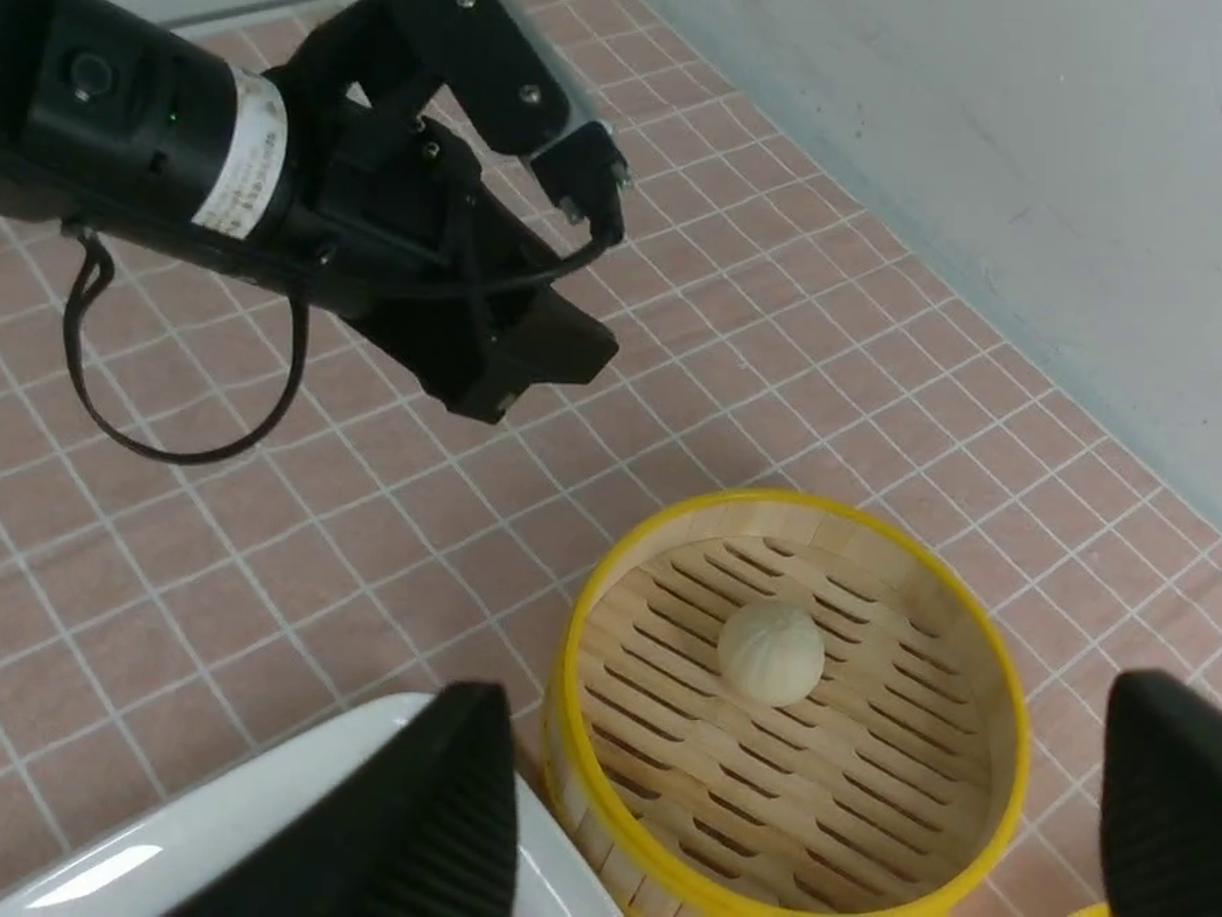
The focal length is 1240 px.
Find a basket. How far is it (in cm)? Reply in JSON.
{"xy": [828, 805], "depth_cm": 58.3}
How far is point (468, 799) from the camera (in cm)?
10.2
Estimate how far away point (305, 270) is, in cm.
35.7
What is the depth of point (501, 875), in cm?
11.2
